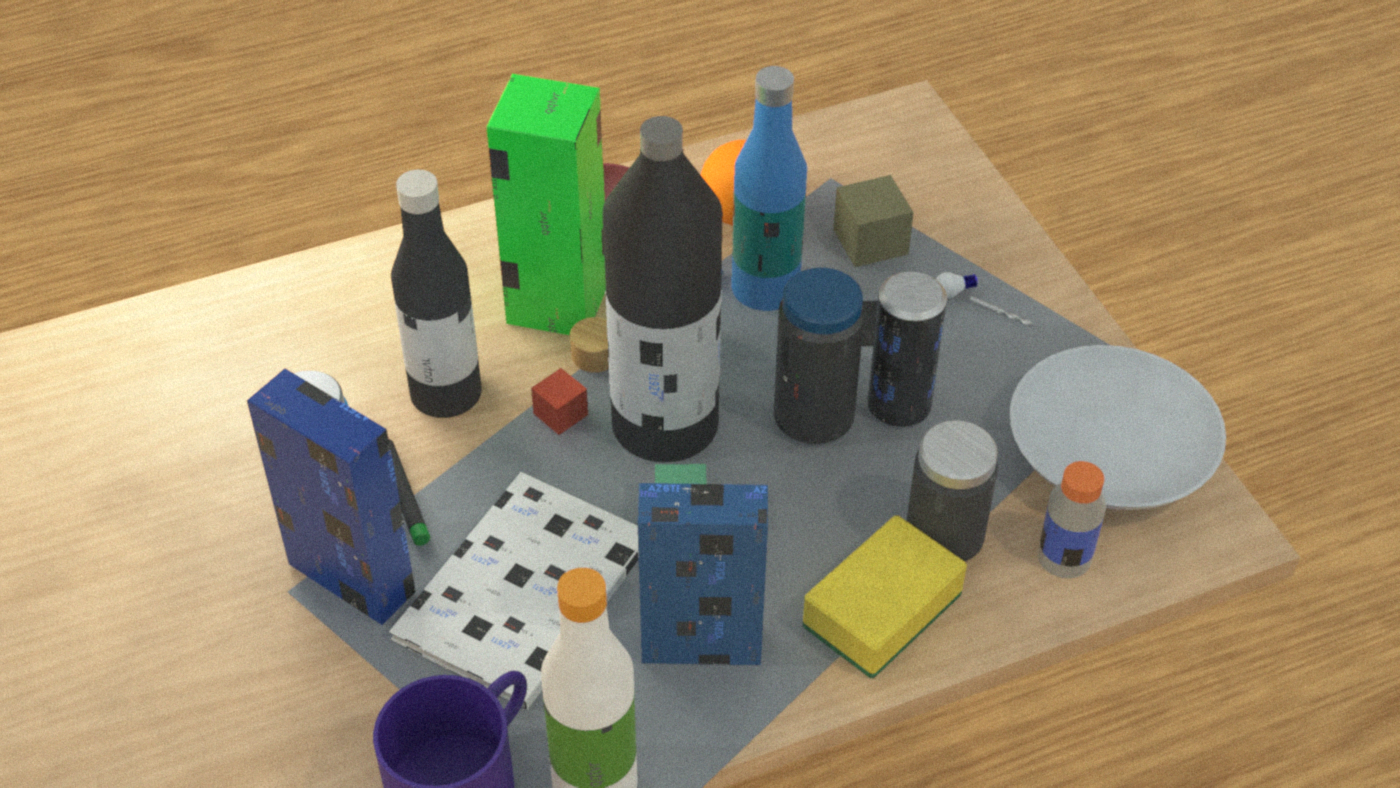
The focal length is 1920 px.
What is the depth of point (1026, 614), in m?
1.45
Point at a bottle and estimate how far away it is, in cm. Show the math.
Location: (1073, 521)
Edge pixels: (1046, 512), (1100, 526)
Size in the image = √((1100 − 1046)² + (526 − 512)²) = 56 px
Physical size ≈ 4.0 cm
Depth = focal length × physical size ÷ size in the image = 1920 × 4.0 ÷ 56 = 137.1 cm
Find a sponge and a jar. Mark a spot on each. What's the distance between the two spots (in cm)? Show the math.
Sponge: pixel (883, 596), depth ≈ 140.8 cm
Jar: pixel (954, 486), depth ≈ 140.3 cm
Difference in the image plane ≈ 9.6 cm
Depth difference = 140.8 − 140.3 = 0.5 cm
Distance = √(difference in the image plane² + depth difference²) = √(9.6² + 0.5²) = 9.6 cm
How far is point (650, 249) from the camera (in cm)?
137.0
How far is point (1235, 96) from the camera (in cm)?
284.2
